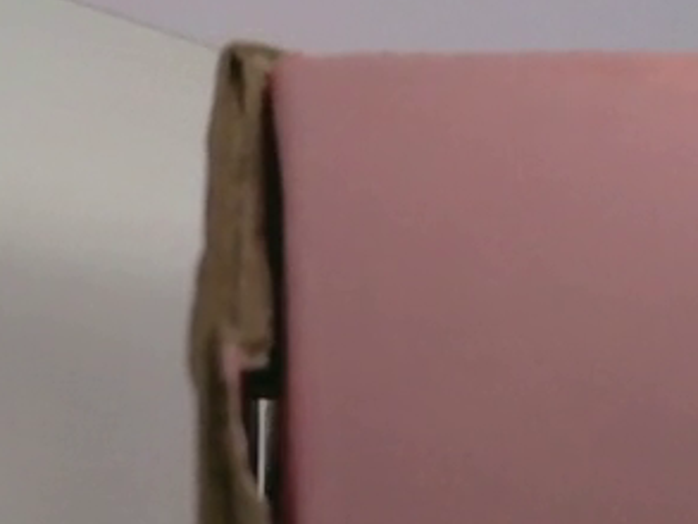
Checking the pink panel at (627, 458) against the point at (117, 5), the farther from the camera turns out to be the point at (117, 5).
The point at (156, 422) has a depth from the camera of 31.4 centimetres.
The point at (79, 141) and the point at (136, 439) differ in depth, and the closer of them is the point at (136, 439).
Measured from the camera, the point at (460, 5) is 52.2 centimetres away.
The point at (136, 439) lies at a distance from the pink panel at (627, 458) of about 26.7 centimetres.
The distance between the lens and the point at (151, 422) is 31.3 centimetres.
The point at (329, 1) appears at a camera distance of 50.8 centimetres.
